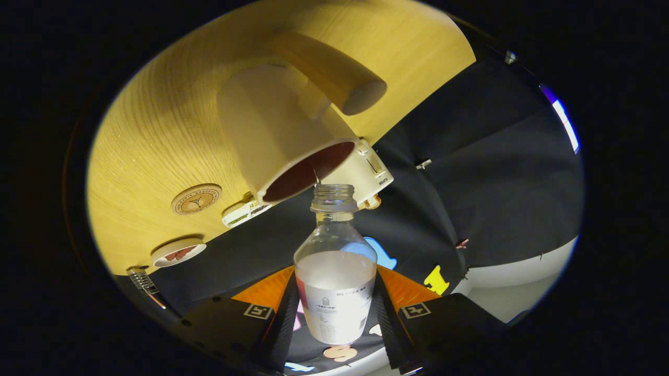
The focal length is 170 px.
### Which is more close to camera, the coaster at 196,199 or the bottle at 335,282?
the bottle

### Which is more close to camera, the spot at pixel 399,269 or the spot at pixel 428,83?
the spot at pixel 428,83

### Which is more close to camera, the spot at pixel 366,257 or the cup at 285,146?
the cup at 285,146

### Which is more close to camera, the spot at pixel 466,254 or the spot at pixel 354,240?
the spot at pixel 354,240

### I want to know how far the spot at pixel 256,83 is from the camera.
0.090 m

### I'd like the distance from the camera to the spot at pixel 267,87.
0.089 m

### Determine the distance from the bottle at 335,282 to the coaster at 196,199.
0.253 m

